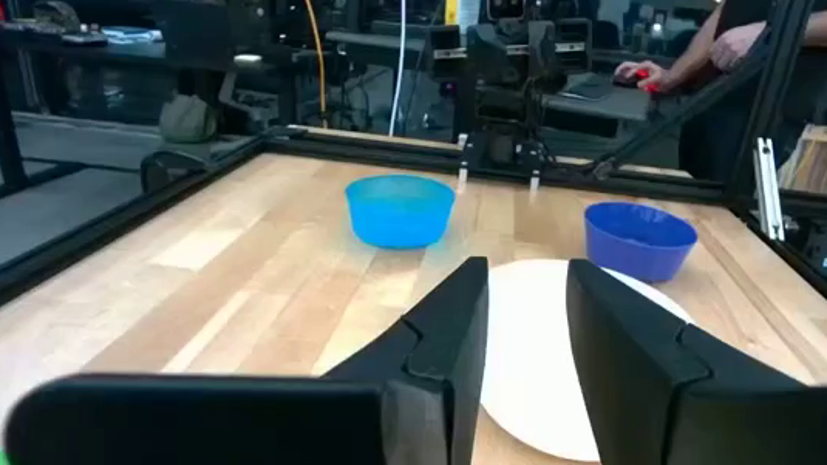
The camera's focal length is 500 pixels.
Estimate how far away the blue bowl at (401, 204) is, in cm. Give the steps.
Real span ≈ 10.0 cm
Edges: (350, 211), (450, 211)
Span in pixels = 450 - 350 = 100 px
Distance = focal length × real span / span in pixels = 500 × 10.0 / 100 = 50.0 cm
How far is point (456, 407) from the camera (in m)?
0.063
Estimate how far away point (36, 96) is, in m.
2.973
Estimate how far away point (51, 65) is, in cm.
299.4
